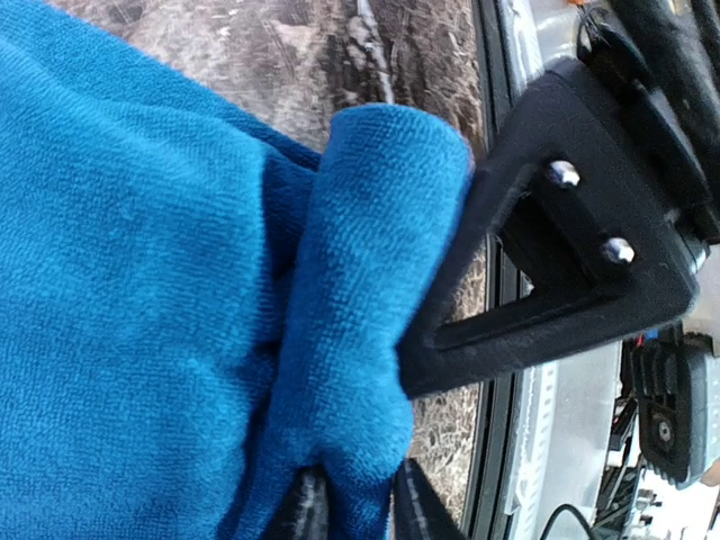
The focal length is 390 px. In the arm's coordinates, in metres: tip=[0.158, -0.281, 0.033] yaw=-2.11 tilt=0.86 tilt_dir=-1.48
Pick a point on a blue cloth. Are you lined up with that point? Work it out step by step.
Blue cloth: at (214, 284)
Where the gripper would land if lowered straight down: (315, 455)
Offset right in the image: about -0.030 m
Offset up in the image: about 0.051 m
Image right, in the arm's axes = (cos(yaw), sin(yaw)) = (cos(-2.11), sin(-2.11)) = (-0.513, -0.858)
Image up, in the arm's axes = (-sin(yaw), cos(yaw)) = (0.858, -0.513)
Move = offset right * image right + offset up * image up = -0.030 * (-0.513, -0.858) + 0.051 * (0.858, -0.513) = (0.059, 0.000) m
Target = tip + move = (0.158, -0.281) + (0.059, 0.000) = (0.217, -0.281) m
Length of the move = sqrt(0.059^2 + 0.000^2) = 0.059 m
Lined up (within 0.02 m)? 0.059 >= 0.02, so no
